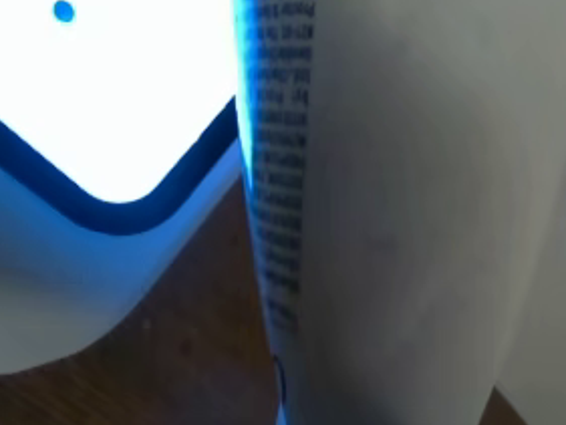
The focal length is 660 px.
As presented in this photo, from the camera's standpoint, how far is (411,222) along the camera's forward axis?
62 mm

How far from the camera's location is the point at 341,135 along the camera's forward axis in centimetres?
6.3

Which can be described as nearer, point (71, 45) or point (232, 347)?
point (71, 45)

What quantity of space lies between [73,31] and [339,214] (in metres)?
0.083

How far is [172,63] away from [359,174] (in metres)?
0.084

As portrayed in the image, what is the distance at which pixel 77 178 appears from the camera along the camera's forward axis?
12.9 centimetres

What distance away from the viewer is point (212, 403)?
0.221m

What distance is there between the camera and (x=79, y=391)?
7.55 inches

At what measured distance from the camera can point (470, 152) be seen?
0.198 ft

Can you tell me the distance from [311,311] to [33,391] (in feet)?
0.459

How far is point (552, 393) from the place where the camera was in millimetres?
336

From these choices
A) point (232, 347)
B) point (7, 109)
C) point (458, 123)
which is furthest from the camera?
point (232, 347)

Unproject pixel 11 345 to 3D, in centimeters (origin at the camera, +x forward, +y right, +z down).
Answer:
(14.4, -5.7, 2.8)

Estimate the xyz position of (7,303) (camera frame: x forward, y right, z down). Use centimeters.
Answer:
(13.2, -5.2, 1.8)

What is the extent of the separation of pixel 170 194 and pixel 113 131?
0.054 ft

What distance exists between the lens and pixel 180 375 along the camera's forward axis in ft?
0.705

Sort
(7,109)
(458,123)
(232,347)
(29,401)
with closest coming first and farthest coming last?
(458,123), (7,109), (29,401), (232,347)

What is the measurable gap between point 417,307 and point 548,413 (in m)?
0.337

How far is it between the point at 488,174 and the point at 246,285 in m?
0.185

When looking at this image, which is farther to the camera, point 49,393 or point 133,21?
point 49,393

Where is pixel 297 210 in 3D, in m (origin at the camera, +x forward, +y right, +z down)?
(0.068, 0.002, 0.000)

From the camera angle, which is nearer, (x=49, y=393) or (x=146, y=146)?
(x=146, y=146)

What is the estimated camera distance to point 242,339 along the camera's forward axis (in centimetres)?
23.5
